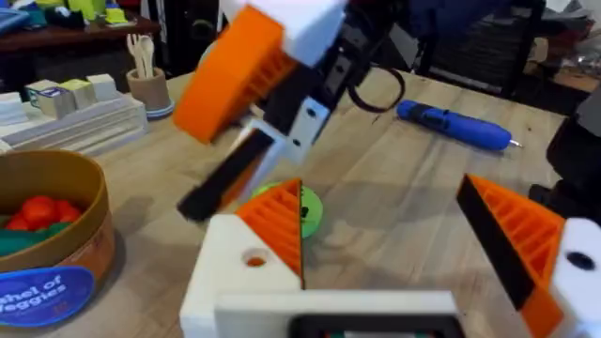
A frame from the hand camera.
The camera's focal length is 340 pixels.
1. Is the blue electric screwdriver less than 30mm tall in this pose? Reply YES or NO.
NO.
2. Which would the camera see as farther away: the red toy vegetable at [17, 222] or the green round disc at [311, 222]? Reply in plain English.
Seen from the camera, of the red toy vegetable at [17, 222] and the green round disc at [311, 222] the further one is the green round disc.
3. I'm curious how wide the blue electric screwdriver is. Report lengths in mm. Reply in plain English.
The blue electric screwdriver measures 42mm across.
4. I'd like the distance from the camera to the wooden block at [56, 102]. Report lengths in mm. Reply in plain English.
The wooden block at [56, 102] sits 445mm from the camera.
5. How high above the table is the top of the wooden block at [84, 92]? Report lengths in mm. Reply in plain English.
Measured up from the table, the highest point of the wooden block at [84, 92] is at 80mm.
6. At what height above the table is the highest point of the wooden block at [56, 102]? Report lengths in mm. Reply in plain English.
The top of the wooden block at [56, 102] is 81mm above the table.
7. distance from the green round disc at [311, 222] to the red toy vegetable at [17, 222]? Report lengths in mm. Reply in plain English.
The distance separating the green round disc at [311, 222] and the red toy vegetable at [17, 222] is roughly 274mm.
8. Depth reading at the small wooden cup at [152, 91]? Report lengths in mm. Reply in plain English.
From where the picture was taken, the small wooden cup at [152, 91] is about 560mm away.
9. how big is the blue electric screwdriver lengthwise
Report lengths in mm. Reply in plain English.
The physical length of the blue electric screwdriver comes to roughly 232mm.
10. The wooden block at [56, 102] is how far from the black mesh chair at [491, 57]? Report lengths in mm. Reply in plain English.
Measured in 3D, the distance from the black mesh chair at [491, 57] to the wooden block at [56, 102] is 1670mm.
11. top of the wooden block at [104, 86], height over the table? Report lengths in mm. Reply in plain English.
Measured up from the table, the highest point of the wooden block at [104, 86] is at 81mm.
